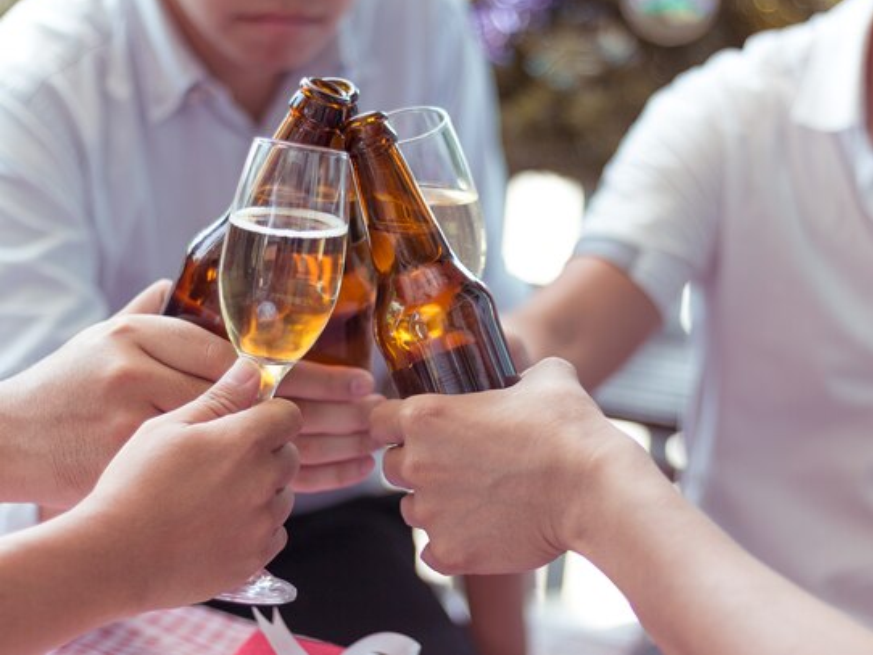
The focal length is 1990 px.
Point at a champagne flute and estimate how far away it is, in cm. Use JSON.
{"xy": [284, 274], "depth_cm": 83.9}
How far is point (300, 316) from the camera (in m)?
0.85
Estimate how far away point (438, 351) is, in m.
0.89
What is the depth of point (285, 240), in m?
0.83
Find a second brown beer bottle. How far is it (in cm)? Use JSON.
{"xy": [359, 277], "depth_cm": 95.0}
